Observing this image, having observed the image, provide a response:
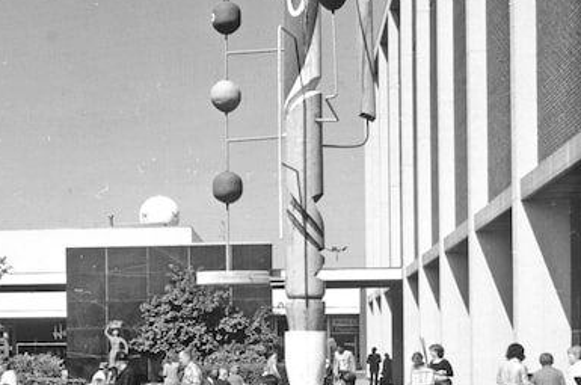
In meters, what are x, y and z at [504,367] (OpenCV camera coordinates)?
(3.12, 2.56, 19.56)

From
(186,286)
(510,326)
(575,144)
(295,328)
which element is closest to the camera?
(295,328)

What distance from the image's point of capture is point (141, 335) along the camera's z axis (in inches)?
1826

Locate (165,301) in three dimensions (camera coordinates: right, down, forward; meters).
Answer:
(-4.45, 3.87, 46.69)

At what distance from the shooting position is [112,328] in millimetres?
31256

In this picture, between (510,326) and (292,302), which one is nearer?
(292,302)

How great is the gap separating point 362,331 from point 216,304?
29.1 meters

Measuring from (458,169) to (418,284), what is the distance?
902cm

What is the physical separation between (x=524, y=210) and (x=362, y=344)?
2022 inches

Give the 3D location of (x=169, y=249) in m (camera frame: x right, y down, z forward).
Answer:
(-4.51, 2.14, 49.06)

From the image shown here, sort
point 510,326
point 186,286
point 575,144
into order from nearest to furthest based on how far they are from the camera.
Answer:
1. point 575,144
2. point 510,326
3. point 186,286

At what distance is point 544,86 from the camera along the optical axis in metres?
22.9

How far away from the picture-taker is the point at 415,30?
43238 millimetres

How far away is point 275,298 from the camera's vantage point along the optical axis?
58601mm

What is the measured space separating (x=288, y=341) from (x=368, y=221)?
51.6m

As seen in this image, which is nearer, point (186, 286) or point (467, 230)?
point (467, 230)

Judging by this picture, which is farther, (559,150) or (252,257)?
(252,257)

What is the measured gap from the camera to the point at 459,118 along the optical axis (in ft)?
111

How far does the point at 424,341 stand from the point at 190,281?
11.7 m

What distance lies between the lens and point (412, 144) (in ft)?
150

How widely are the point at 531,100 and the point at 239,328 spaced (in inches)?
911

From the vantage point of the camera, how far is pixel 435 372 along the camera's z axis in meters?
20.2

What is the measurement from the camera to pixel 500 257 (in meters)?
29.1
